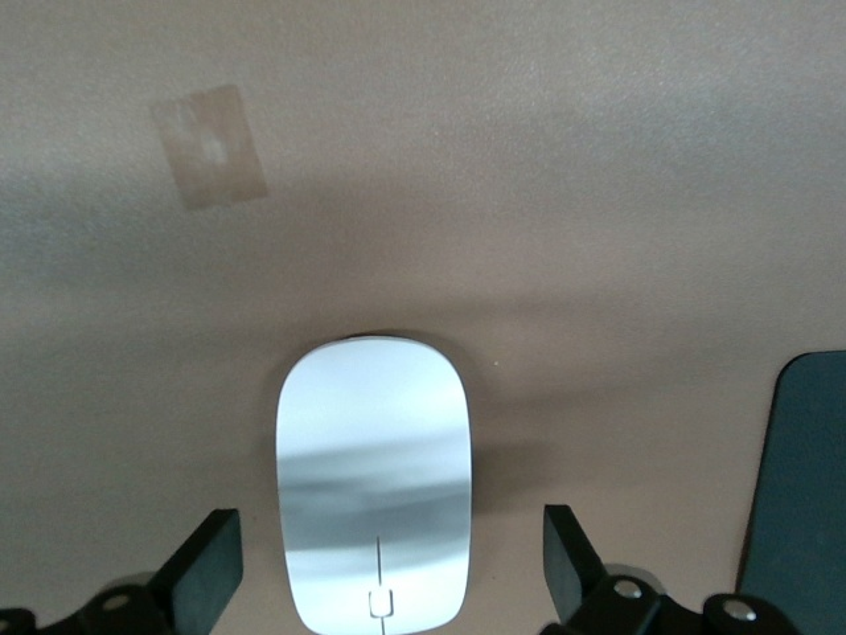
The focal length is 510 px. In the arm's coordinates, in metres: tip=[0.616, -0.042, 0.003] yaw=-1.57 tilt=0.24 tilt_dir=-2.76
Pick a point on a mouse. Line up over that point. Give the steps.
Mouse: pixel (377, 483)
Where the gripper would land: (394, 517)
Error right in the picture ≈ -0.005 m
Error up in the picture ≈ 0.015 m
Picture right, in the arm's axes = (cos(yaw), sin(yaw)) = (cos(-1.57), sin(-1.57)) = (0.001, -1.000)
Picture up, in the arm's axes = (-sin(yaw), cos(yaw)) = (1.000, 0.001)
Move = error right × picture right + error up × picture up = -0.005 × (0.001, -1.000) + 0.015 × (1.000, 0.001) = (0.015, 0.005) m
Goal = tip + move = (0.616, -0.042) + (0.015, 0.005) = (0.631, -0.037) m
Length of the move = √(0.015² + 0.005²) = 0.016 m
Lined up already (within 0.02 m)? 0.016 < 0.02, so yes
